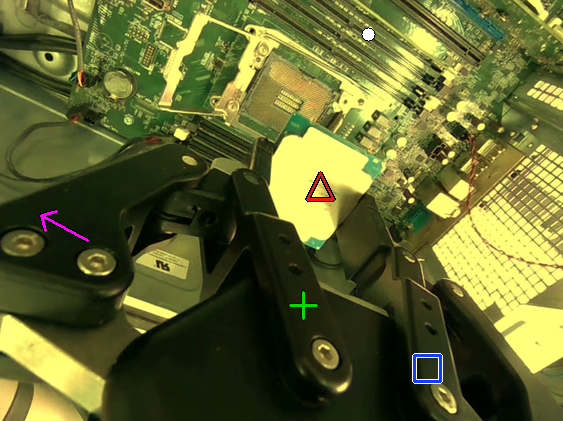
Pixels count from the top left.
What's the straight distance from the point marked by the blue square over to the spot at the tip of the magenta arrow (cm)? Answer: Approx. 8.4 cm.
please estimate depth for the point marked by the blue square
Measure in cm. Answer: Approx. 7.3 cm.
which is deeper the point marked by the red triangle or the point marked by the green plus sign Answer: The point marked by the red triangle.
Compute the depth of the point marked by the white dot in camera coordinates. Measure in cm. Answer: Approx. 23.5 cm.
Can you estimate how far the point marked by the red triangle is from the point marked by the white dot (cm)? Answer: Approx. 14.8 cm.
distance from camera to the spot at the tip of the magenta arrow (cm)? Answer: Approx. 6.8 cm.
